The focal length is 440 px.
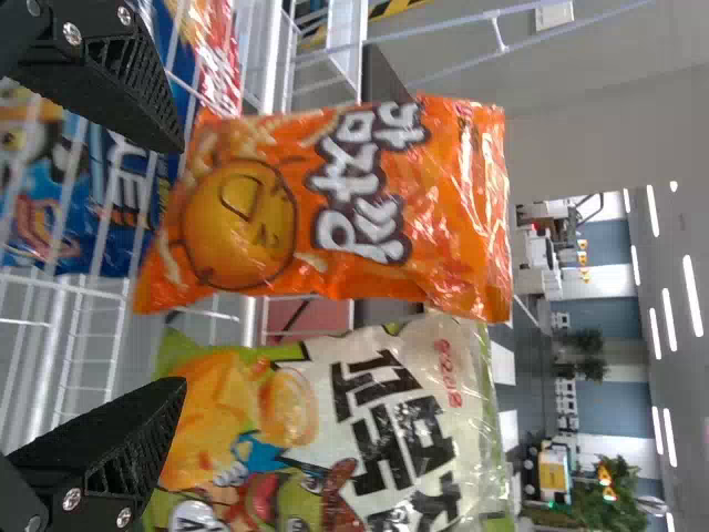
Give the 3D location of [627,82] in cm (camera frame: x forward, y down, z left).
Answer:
(131.8, -55.3, -81.7)

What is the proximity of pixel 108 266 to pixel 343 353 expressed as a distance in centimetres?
20.0

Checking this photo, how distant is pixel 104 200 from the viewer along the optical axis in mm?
319

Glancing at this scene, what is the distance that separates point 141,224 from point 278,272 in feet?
0.486

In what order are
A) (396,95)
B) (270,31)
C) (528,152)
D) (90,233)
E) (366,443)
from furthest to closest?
1. (528,152)
2. (396,95)
3. (270,31)
4. (90,233)
5. (366,443)

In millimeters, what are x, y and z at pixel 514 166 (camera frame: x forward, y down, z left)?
(1695, -377, -604)

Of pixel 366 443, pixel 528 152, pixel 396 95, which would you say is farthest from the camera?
pixel 528 152

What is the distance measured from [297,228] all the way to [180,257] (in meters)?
0.076

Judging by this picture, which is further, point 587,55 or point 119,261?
point 587,55

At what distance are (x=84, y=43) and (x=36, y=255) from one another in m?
0.287

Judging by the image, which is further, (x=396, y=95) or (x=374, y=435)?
(x=396, y=95)

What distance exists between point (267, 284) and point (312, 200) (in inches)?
2.18

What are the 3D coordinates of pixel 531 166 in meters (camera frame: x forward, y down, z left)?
(1.683, -0.374, -0.664)

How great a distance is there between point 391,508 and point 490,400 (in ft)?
0.257

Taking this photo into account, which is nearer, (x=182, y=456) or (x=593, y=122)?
(x=182, y=456)

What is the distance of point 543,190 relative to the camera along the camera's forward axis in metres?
1.793

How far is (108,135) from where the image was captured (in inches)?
12.54

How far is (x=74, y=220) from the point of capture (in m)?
0.317

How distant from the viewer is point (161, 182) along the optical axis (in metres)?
0.340

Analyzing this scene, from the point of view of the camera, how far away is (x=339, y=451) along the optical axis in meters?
0.226

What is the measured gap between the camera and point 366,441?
0.227m

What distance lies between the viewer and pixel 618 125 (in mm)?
1454

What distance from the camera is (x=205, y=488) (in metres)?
0.227
